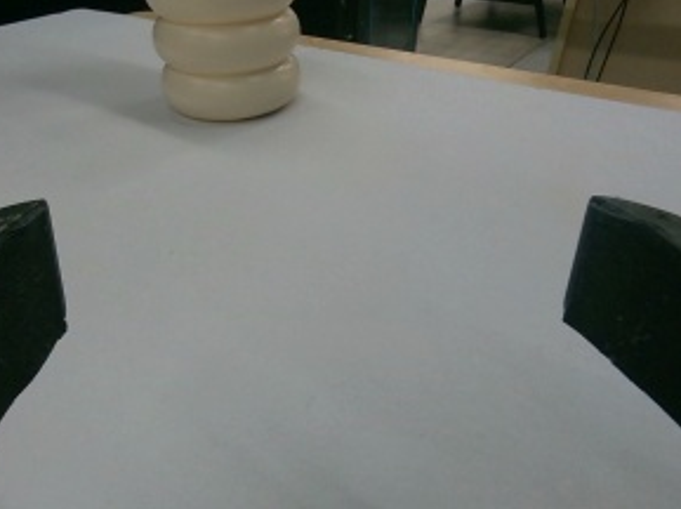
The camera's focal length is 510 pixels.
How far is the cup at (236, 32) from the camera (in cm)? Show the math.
Real size: about 9.7 cm
Opposite edges: (154, 32), (298, 32)
Size in pixels = 298 - 154 = 144 px
Depth = focal length * real size / size in pixels = 510 * 9.7 / 144 = 34.4 cm
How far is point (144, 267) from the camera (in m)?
0.227
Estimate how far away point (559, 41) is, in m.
1.380
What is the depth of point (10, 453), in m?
0.155
